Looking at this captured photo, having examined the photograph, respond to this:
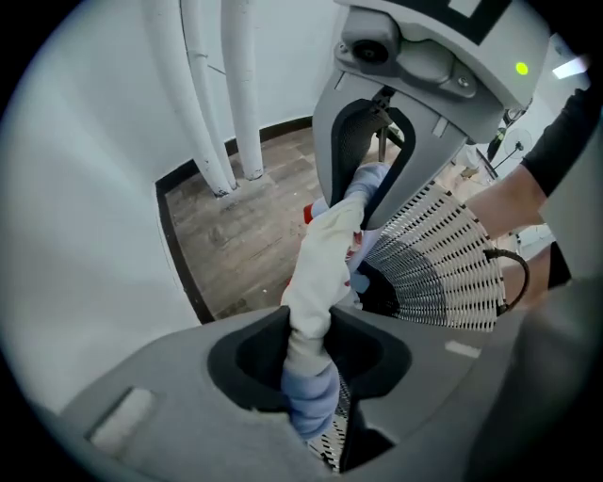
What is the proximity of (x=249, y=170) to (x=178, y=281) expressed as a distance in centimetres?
49.0

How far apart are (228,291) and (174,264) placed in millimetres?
190

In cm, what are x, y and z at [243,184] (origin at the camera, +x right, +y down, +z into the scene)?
(-27.2, -23.6, 57.6)

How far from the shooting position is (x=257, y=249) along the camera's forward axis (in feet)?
1.585

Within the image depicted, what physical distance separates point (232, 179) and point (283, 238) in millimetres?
335

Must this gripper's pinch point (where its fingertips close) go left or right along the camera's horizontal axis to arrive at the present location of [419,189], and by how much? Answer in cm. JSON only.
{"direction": "right", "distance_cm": 6.5}

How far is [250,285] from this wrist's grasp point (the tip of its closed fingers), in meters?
0.384

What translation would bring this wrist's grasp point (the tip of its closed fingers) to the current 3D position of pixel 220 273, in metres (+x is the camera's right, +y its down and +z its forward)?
(-0.290, 0.068, 0.317)

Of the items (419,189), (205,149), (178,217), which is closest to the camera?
(419,189)

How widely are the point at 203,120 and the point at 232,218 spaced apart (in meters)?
0.350

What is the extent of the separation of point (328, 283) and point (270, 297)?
389 mm

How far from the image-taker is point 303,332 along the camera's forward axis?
3.21 inches

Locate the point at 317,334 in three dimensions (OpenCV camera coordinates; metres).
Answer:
(0.008, 0.063, 0.081)

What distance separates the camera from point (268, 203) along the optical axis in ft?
1.829

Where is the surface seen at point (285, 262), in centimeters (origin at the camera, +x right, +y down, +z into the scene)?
(-6.6, 8.6, 47.9)

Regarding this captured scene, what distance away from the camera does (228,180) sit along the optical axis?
0.518 m

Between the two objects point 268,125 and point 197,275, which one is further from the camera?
point 268,125

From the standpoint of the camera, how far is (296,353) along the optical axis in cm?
8.1

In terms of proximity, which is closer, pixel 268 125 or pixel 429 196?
pixel 429 196

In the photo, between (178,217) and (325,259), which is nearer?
(325,259)

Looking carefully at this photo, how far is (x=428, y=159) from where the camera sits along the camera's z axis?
6.1 centimetres

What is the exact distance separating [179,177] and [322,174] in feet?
2.454

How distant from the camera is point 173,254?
0.362 meters

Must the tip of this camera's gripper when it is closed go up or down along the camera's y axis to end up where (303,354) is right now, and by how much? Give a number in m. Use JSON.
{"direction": "down", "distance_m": 0.027}

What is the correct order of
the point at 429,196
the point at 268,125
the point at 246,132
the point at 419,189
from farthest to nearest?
the point at 268,125 > the point at 246,132 > the point at 429,196 > the point at 419,189

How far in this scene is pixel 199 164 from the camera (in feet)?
1.255

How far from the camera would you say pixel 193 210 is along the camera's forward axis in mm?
494
